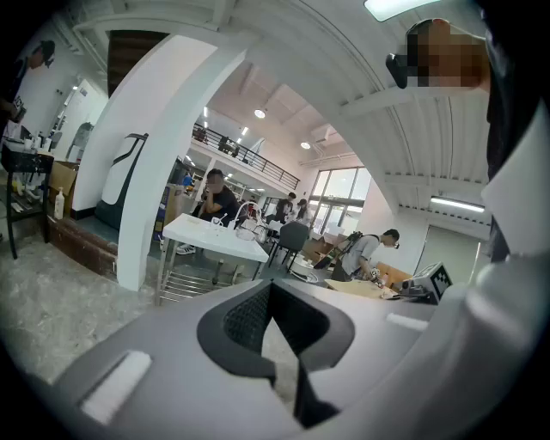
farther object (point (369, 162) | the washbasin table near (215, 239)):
point (369, 162)
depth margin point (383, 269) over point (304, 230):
111 centimeters
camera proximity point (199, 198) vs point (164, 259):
point (164, 259)
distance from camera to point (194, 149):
512 centimeters
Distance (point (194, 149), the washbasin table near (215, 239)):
636 centimeters
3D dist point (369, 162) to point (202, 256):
319 centimeters
